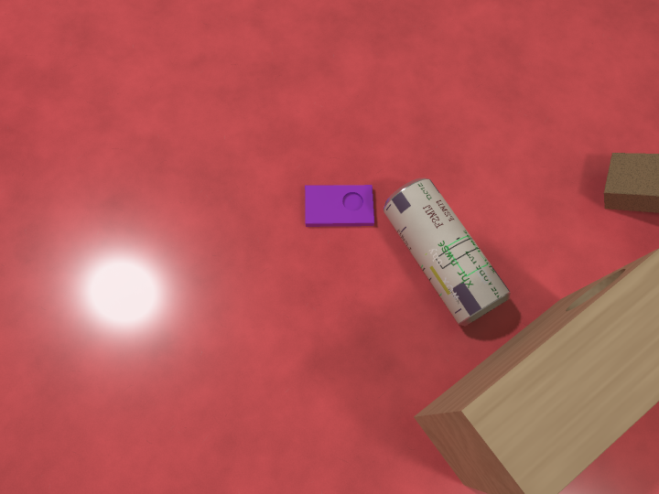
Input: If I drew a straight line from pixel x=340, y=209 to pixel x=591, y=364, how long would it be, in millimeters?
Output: 261
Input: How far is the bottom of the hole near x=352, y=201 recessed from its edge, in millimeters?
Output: 4
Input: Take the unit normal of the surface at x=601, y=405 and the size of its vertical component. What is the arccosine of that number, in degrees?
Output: 0
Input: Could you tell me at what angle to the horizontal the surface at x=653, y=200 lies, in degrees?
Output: 90
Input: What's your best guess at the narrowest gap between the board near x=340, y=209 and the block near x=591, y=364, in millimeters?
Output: 162
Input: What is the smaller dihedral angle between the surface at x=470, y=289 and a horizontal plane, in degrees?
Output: 23
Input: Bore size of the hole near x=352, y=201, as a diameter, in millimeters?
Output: 20
